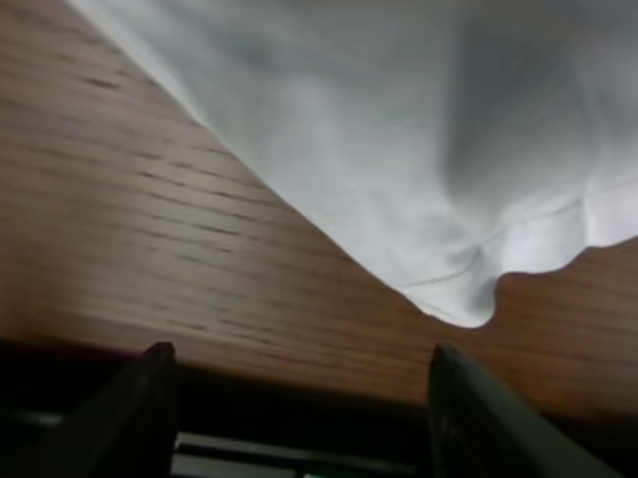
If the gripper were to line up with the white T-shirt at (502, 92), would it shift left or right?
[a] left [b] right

[b] right

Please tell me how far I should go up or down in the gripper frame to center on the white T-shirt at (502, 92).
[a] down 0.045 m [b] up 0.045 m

[b] up 0.045 m

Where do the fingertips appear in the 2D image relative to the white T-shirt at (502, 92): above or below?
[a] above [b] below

[b] below

